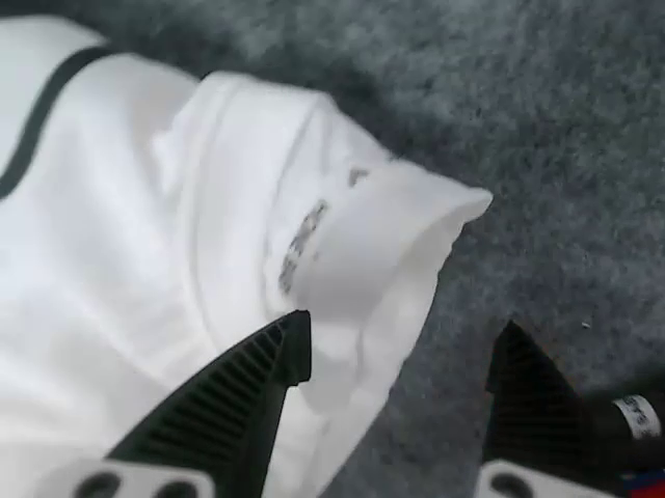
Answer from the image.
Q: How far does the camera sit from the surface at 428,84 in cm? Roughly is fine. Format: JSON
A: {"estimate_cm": 14}
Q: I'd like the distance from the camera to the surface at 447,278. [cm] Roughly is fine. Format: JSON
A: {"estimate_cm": 16}
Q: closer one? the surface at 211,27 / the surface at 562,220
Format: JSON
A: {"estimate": "surface at 211,27"}
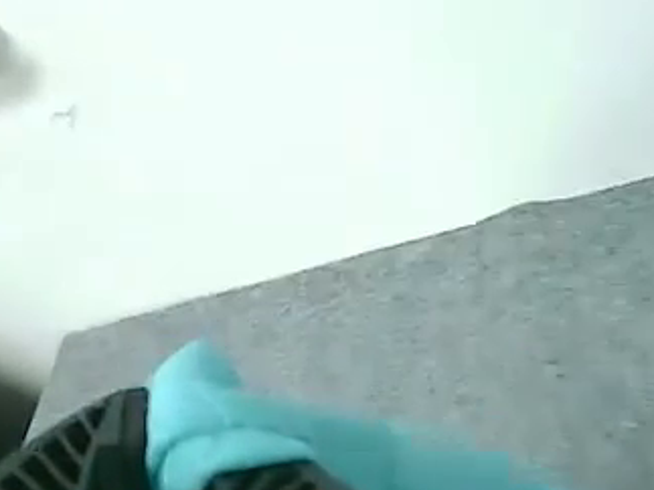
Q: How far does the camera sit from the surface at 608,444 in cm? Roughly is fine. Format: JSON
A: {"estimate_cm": 47}
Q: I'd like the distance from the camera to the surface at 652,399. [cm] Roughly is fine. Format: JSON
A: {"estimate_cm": 48}
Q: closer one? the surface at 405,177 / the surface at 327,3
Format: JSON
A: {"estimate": "surface at 327,3"}
